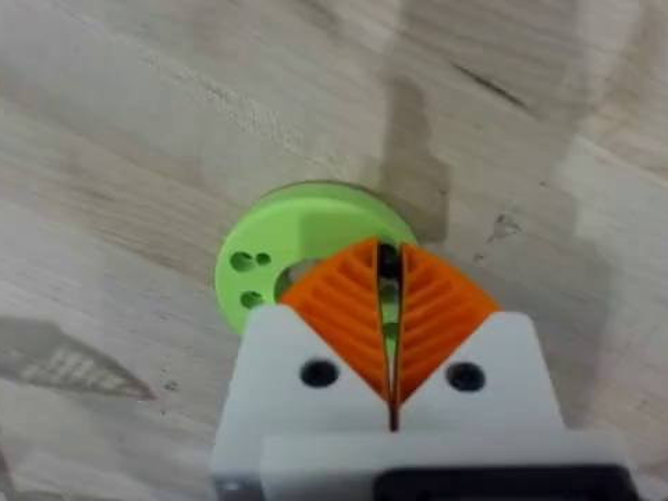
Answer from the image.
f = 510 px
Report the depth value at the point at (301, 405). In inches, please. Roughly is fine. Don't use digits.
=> five inches
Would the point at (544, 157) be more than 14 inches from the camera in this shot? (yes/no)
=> no
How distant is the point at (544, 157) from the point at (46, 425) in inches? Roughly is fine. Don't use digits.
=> twelve inches
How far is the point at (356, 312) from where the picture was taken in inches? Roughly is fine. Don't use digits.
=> seven inches
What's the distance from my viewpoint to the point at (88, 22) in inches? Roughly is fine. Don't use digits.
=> eight inches
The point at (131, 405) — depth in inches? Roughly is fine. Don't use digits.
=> eleven inches
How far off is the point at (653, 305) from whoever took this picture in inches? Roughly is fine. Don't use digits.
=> eight inches
